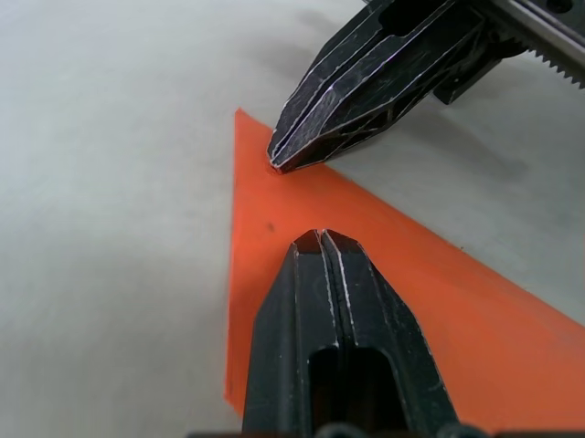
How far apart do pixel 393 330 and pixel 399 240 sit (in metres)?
0.05

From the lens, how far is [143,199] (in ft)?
0.35

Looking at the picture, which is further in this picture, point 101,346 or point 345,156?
point 345,156

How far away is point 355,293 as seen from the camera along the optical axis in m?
0.07

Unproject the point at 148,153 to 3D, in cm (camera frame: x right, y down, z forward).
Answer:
(-4.7, -2.1, 11.6)

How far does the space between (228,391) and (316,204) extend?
2.22 inches

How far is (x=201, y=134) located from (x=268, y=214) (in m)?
0.04

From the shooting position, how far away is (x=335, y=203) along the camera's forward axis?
111mm

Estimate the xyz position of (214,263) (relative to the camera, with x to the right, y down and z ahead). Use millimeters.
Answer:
(-21, 12, 98)

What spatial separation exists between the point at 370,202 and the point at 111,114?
93 millimetres

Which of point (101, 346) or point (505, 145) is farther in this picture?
point (505, 145)

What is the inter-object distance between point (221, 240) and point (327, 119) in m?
0.05

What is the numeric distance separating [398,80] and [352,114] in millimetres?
15

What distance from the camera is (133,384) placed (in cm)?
8.0

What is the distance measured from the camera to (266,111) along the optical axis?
5.10 inches

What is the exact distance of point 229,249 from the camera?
0.10m

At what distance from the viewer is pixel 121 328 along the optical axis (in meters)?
0.09

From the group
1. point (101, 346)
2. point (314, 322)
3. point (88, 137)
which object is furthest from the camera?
point (88, 137)

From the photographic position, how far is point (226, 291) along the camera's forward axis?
93 millimetres

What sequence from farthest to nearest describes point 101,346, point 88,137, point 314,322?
point 88,137, point 101,346, point 314,322

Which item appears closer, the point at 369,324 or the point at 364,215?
the point at 369,324

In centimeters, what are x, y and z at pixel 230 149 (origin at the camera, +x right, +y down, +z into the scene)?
(-2.1, -2.3, 12.0)

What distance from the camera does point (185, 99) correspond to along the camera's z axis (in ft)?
0.43
